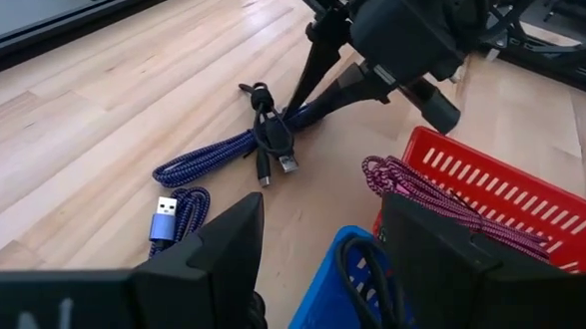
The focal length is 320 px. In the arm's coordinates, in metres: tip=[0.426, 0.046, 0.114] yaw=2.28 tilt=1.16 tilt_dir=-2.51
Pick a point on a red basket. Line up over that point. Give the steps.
Red basket: at (514, 198)
Spot straight below the gripper: (276, 326)
Gap right in the picture ≈ 0.165 m
Gap up in the picture ≈ 0.082 m
Picture right, in the arm's axes = (cos(yaw), sin(yaw)) = (cos(2.28), sin(2.28)) = (-0.651, 0.759)
Picture up, in the arm's axes = (-sin(yaw), cos(yaw)) = (-0.759, -0.651)
Move = gap right · picture right + gap up · picture up = 0.165 · (-0.651, 0.759) + 0.082 · (-0.759, -0.651) = (-0.170, 0.072) m
New position = tip + move = (0.426, 0.046) + (-0.170, 0.072) = (0.256, 0.118) m
Distance to move = √((-0.170)² + 0.072²) = 0.185 m
Lined up before moving (within 0.02 m)? 0.185 ≥ 0.02, so no
